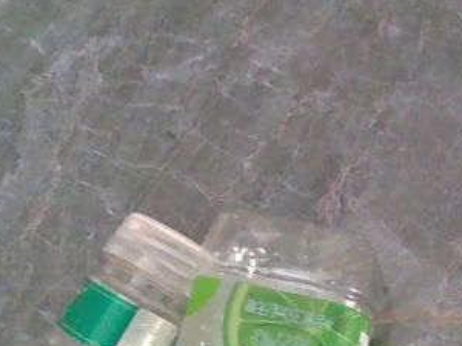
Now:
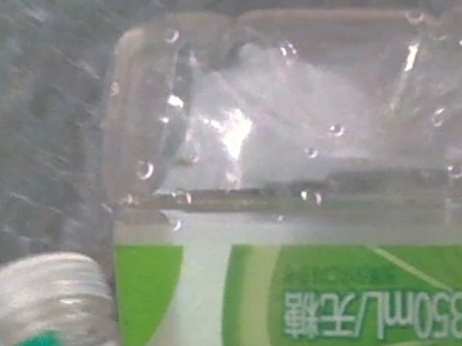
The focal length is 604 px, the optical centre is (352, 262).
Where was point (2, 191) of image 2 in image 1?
out of view
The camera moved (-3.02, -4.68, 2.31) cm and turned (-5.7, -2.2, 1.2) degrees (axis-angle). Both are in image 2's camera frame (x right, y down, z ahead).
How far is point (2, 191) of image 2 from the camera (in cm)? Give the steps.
Same point in image 1: out of view, so can't triangulate
Depth by eye ≈ 25.8 cm
